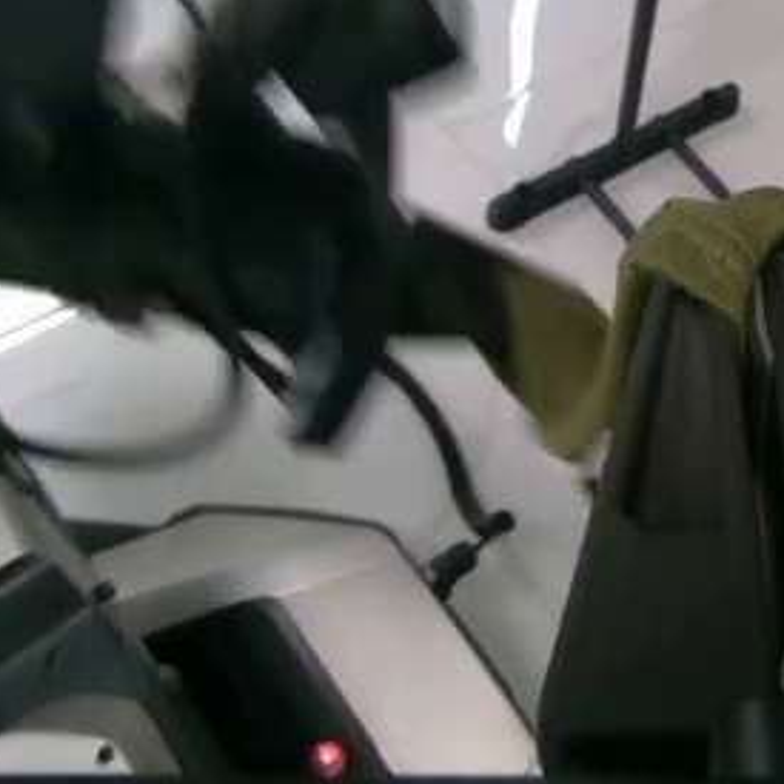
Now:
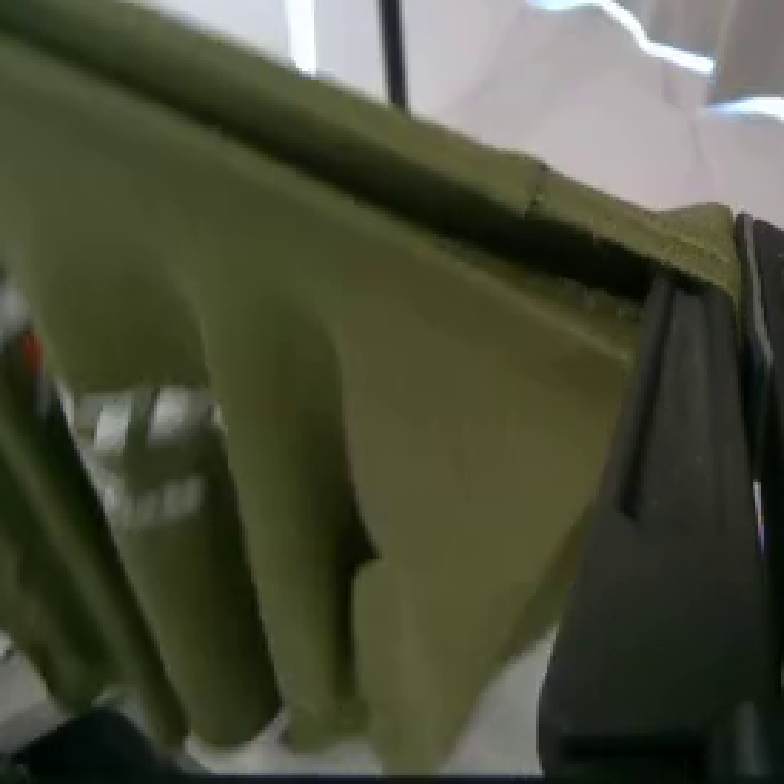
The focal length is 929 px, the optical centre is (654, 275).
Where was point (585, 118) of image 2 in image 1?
out of view
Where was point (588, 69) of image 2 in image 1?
out of view
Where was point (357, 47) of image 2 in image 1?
out of view
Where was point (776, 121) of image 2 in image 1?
out of view
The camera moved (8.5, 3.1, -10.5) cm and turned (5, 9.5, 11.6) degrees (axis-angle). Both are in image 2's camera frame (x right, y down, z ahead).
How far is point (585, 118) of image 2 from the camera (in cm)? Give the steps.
Same point in image 1: out of view, so can't triangulate
Estimated depth ≈ 158.8 cm
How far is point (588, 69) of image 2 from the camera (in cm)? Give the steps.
Same point in image 1: out of view, so can't triangulate
Estimated depth ≈ 165.9 cm
